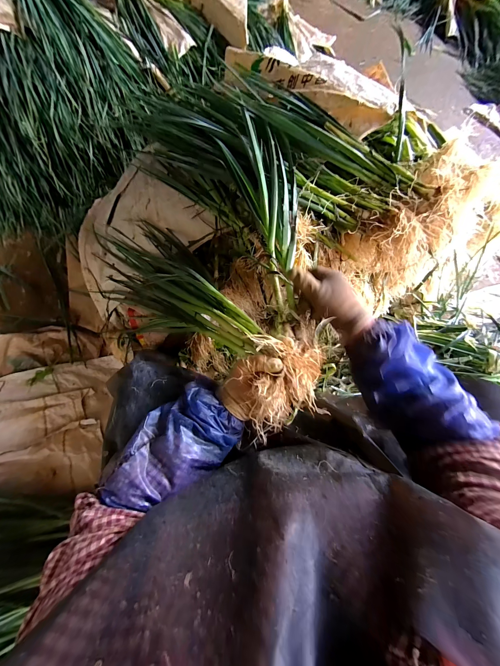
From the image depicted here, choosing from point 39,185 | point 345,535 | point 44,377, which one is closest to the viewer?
point 345,535

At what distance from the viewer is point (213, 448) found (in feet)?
1.106

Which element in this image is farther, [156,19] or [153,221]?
[156,19]

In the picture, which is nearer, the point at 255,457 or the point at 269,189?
the point at 255,457

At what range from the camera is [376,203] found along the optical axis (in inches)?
17.13

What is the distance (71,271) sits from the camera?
0.846 m

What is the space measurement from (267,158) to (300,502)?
0.560 metres

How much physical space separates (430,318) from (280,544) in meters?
0.871

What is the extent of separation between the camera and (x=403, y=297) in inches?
30.48

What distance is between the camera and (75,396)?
743 mm

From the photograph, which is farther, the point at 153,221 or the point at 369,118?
the point at 153,221

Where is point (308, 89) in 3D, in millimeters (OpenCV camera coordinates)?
(127, -527, 510)

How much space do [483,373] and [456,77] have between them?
6.004ft

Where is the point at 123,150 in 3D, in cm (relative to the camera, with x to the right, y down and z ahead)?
(-53.4, -77.3, 99.6)

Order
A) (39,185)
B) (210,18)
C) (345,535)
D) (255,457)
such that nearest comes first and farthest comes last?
(345,535)
(255,457)
(39,185)
(210,18)

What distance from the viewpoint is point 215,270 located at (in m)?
0.557

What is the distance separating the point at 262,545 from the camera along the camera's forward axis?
0.192 metres

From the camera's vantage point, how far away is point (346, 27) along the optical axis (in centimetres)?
146.6

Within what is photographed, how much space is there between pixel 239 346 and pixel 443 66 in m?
2.256

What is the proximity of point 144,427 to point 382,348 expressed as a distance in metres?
0.342

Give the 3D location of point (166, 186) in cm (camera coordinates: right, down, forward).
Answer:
(-23.4, -41.1, 65.8)

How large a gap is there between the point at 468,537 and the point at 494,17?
2.732m

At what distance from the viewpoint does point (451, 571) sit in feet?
0.481
